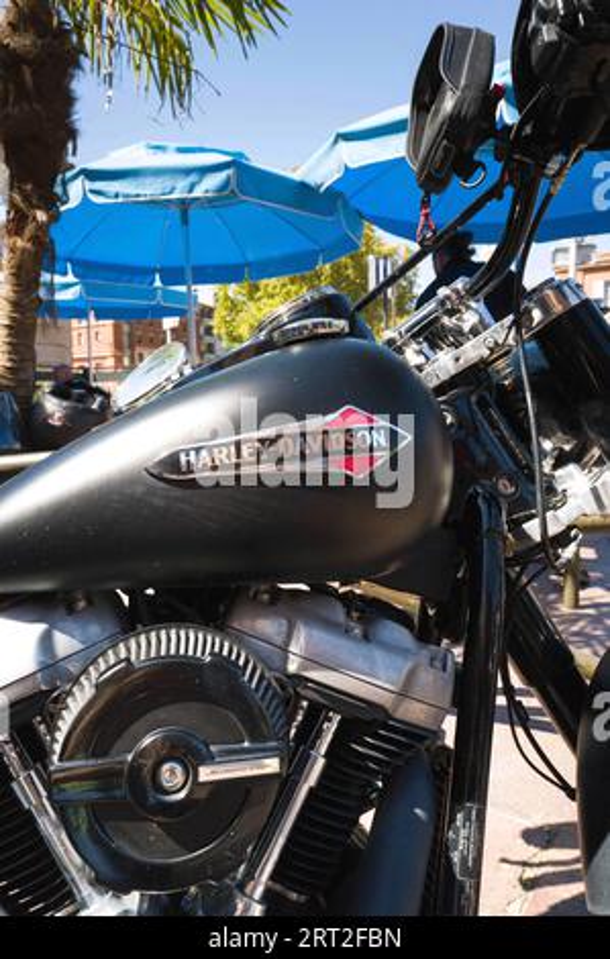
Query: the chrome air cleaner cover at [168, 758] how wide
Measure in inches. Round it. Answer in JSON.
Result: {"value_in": 8}
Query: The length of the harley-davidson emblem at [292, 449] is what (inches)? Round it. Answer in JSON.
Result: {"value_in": 7}
